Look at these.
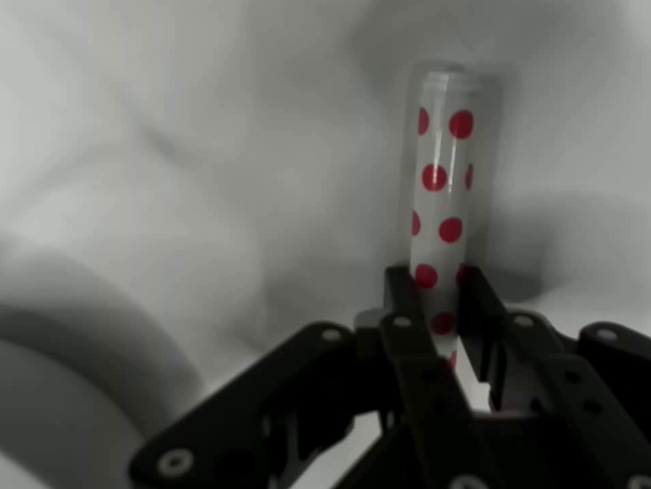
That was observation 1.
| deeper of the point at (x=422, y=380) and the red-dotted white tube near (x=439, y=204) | the red-dotted white tube near (x=439, y=204) |
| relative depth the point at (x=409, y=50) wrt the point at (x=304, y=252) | -1.0 in |
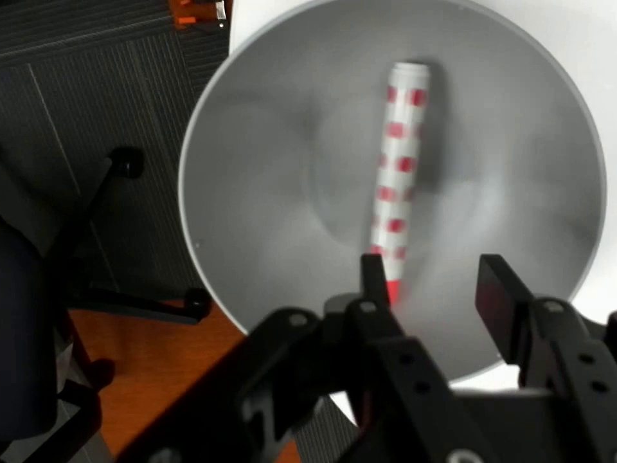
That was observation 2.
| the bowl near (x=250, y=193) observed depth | 9.0 in |
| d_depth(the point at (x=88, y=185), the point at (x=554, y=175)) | 38.1 in |
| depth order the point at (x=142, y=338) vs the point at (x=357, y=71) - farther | the point at (x=142, y=338) |
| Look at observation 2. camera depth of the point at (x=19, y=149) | 46.1 in |
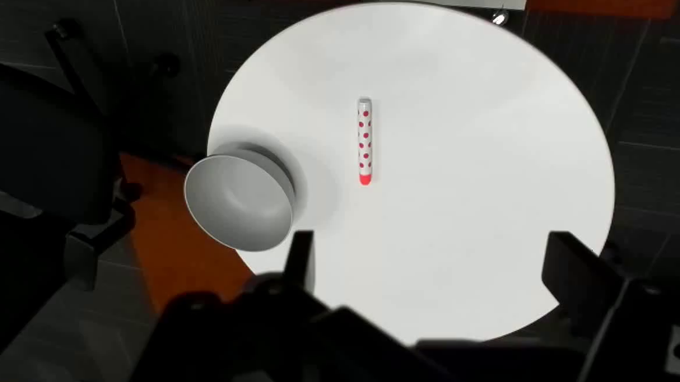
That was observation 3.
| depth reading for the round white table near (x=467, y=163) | 23.2 in |
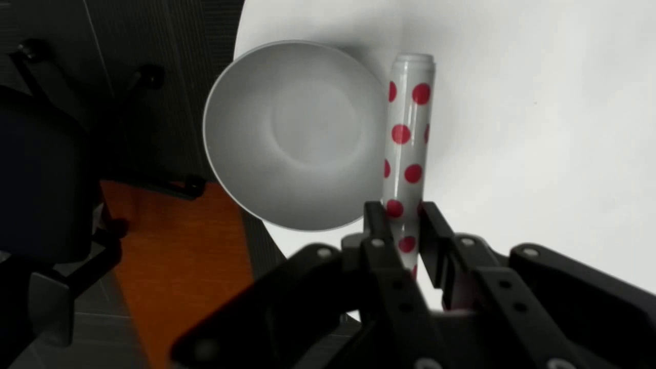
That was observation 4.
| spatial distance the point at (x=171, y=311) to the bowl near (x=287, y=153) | 58.3 in |
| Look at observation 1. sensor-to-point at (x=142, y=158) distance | 6.7 in |
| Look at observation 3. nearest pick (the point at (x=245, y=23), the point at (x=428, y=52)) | the point at (x=428, y=52) |
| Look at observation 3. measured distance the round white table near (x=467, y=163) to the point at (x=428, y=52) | 6.4 in |
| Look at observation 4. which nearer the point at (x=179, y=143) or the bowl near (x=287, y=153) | the bowl near (x=287, y=153) |
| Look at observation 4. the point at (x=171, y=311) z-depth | 63.1 in |
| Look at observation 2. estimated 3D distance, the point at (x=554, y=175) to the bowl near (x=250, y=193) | 5.5 in |
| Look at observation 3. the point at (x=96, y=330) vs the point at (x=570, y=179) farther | the point at (x=96, y=330) |
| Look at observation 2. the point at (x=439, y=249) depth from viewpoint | 10.0 in |
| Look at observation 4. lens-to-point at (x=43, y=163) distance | 31.7 in |
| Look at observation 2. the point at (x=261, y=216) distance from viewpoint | 9.3 in |
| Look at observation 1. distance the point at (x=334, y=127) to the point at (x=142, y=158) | 2.6 in |
